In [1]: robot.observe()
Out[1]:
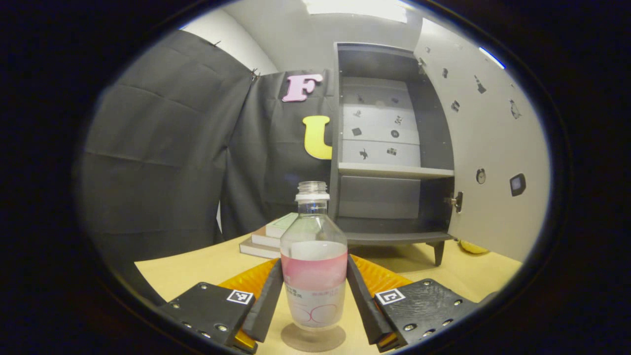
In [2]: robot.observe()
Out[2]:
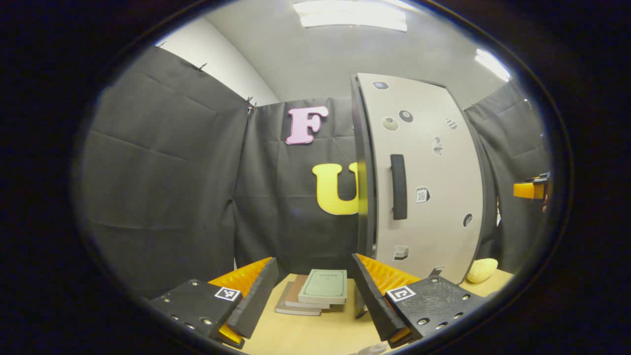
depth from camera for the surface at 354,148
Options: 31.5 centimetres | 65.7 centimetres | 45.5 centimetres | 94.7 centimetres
94.7 centimetres
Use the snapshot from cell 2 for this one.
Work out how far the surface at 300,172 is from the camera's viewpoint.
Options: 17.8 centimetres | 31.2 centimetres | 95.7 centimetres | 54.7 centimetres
95.7 centimetres
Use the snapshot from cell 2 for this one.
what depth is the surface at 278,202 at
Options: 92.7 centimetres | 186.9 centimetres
92.7 centimetres
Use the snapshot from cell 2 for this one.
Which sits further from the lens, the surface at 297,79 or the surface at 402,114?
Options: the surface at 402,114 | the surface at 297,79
the surface at 297,79
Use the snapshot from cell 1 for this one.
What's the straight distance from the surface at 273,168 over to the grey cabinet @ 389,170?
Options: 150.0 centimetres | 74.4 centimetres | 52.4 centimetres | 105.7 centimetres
74.4 centimetres
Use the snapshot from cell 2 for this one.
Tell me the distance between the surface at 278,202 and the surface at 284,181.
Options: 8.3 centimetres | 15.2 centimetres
15.2 centimetres
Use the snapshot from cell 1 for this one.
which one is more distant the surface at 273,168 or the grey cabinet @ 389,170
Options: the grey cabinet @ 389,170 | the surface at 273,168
the surface at 273,168
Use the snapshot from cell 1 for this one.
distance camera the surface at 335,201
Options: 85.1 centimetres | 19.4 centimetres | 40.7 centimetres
40.7 centimetres
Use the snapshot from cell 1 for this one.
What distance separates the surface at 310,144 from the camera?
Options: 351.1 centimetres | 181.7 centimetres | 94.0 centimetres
94.0 centimetres
